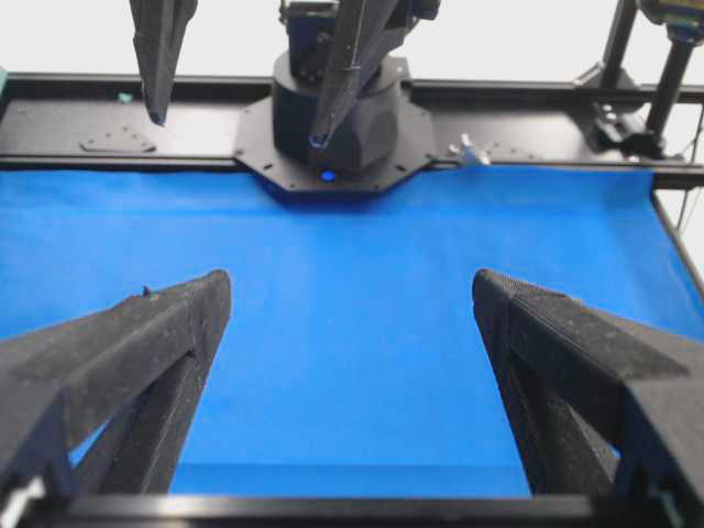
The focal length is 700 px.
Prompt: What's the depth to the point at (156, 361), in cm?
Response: 12.3 cm

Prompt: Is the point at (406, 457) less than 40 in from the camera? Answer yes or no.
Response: yes

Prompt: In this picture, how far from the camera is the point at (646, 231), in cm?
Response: 63.6 cm

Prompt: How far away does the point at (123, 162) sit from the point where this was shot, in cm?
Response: 67.8 cm

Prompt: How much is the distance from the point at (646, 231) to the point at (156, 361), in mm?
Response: 602 mm

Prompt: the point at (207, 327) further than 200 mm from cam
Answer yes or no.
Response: no

